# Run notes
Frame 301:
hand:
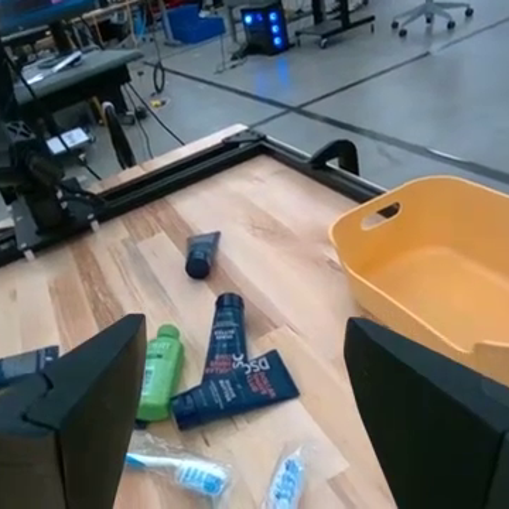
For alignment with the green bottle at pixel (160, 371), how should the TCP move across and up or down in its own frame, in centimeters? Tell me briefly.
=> Roughly 5 centimeters left and 18 centimeters down.
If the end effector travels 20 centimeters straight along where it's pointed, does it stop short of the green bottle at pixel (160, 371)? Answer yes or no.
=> yes
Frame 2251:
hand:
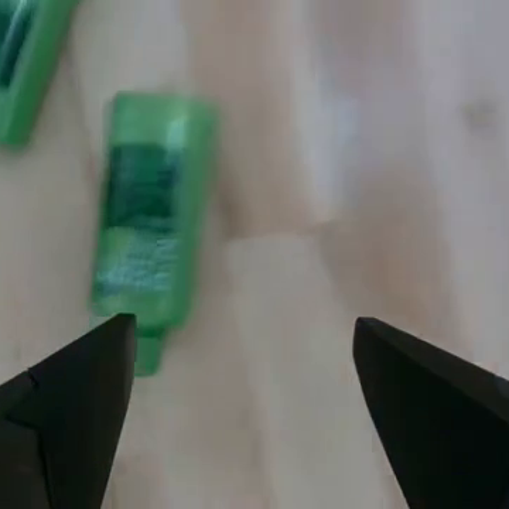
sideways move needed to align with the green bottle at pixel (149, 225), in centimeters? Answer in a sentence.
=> It's 3 centimeters left.
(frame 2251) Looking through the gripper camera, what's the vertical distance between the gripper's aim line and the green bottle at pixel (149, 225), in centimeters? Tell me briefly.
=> 1 centimeter up relative to the gripper axis.
